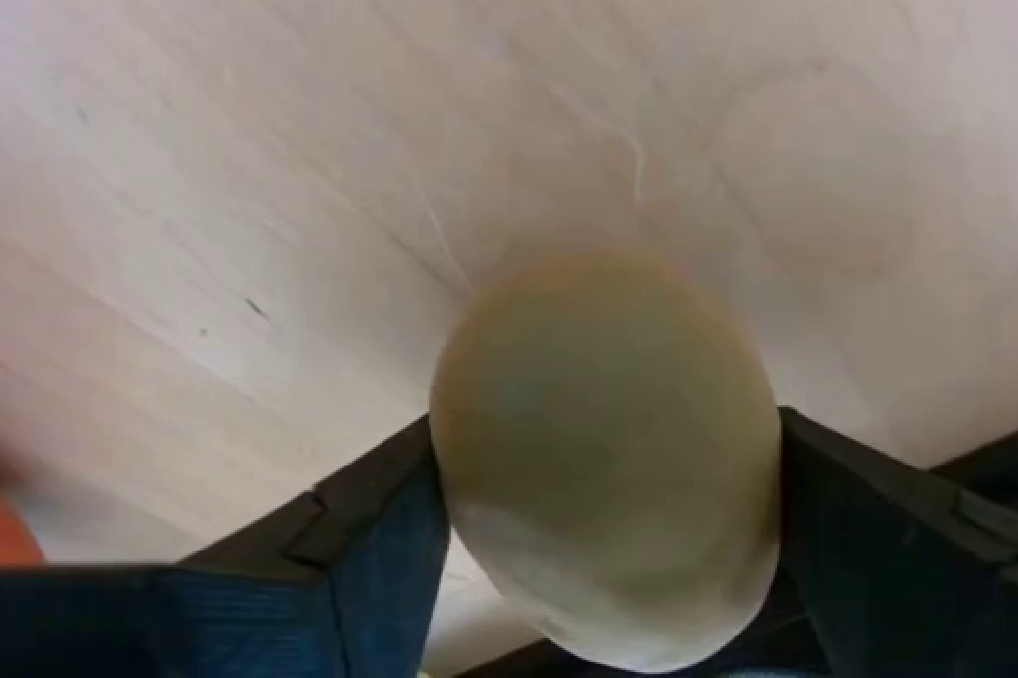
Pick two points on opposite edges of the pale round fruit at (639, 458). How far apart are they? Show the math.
Actual size ≈ 4.9 cm
Endpoints: (449, 513), (778, 419)
Apparent size = sqrt((778 - 449)^2 + (513 - 419)^2) = 342 px
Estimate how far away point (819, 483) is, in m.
0.08
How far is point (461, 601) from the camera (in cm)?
17.3
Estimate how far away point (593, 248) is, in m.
0.11
